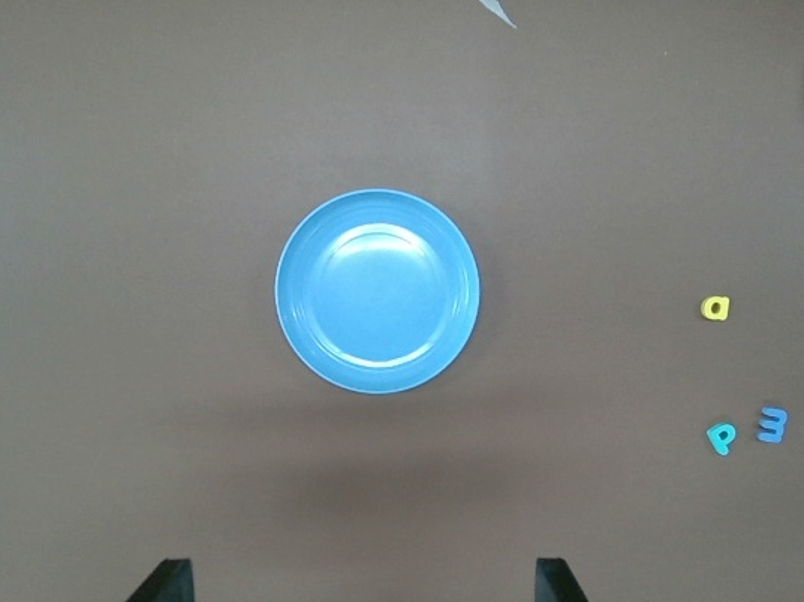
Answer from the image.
distance from camera to the blue plate at (x=376, y=279)?
Answer:
0.575 meters
